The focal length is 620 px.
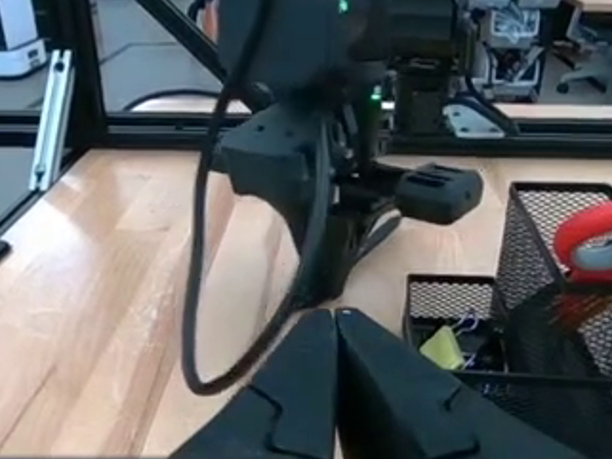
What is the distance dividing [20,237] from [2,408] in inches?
7.73

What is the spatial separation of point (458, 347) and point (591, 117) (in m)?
0.475

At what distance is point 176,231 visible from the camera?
1.609ft

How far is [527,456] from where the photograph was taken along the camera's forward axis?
58 millimetres

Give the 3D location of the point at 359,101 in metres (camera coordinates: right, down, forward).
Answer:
(0.029, -0.070, 0.339)

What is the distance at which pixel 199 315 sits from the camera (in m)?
0.394

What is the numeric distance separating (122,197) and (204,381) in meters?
0.258

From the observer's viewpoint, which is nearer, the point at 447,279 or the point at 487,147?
the point at 447,279

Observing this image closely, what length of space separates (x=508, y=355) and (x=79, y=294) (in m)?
0.274

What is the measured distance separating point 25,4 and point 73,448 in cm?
370.3

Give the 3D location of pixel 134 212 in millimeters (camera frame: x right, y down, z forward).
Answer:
(-147, -15, 517)

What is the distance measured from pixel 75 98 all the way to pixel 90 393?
38.7 cm

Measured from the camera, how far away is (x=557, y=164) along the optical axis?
610 millimetres

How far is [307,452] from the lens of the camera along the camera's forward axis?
0.193 feet

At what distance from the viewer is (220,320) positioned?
15.27 inches

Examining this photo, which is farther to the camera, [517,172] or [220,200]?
[517,172]

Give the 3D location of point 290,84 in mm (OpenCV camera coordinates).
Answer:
(-7, -66, 282)

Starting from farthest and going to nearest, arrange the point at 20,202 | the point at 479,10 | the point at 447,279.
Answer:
1. the point at 479,10
2. the point at 20,202
3. the point at 447,279

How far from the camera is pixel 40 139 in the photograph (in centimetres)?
57.1

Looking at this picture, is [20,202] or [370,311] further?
[20,202]

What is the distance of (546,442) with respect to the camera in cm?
6.2

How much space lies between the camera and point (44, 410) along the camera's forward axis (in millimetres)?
318

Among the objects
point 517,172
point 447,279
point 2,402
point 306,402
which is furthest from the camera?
point 517,172
